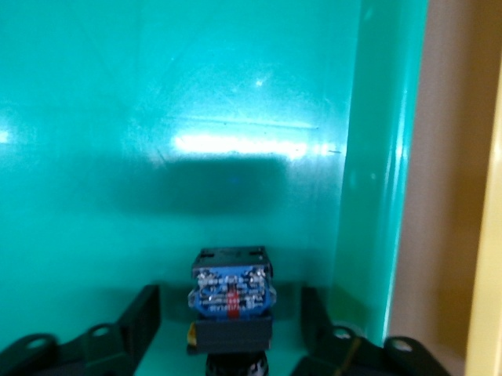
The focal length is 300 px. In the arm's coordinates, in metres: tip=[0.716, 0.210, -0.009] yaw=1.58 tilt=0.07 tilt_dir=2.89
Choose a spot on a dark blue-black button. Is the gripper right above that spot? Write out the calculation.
Dark blue-black button: at (230, 301)
Going straight down, the gripper lands at: (233, 299)
Gap right in the image ≈ 0.001 m
Gap up in the image ≈ 0.013 m
Image right, in the arm's axes = (cos(yaw), sin(yaw)) = (cos(1.58), sin(1.58)) = (-0.009, 1.000)
Image up, in the arm's axes = (-sin(yaw), cos(yaw)) = (-1.000, -0.009)
Move = gap right × image right + gap up × image up = 0.001 × (-0.009, 1.000) + 0.013 × (-1.000, -0.009) = (-0.013, 0.001) m
Target = tip + move = (0.716, 0.210) + (-0.013, 0.001) = (0.703, 0.211) m
Length of the move = √((-0.013)² + 0.001²) = 0.013 m
Lined up (within 0.02 m)? 0.013 < 0.02, so yes
